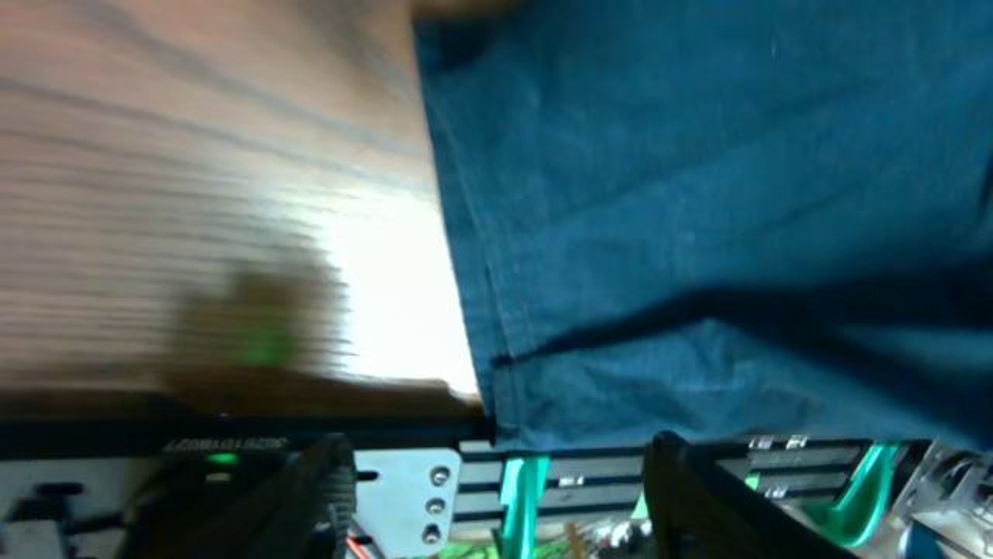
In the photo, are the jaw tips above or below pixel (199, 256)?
The jaw tips appear below pixel (199, 256) in the photo.

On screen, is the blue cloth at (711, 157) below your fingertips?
No.

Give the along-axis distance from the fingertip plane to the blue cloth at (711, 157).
Counting only the direction the gripper points, the blue cloth at (711, 157) is ahead of the jaw tips by 0.153m.

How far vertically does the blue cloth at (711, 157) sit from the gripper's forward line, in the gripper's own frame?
Measured in the wrist cam image, the blue cloth at (711, 157)'s vertical distance from the end effector's aim line is 0.023m up.

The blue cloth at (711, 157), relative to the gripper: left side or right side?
In the photo, the blue cloth at (711, 157) is found to the right of the gripper.

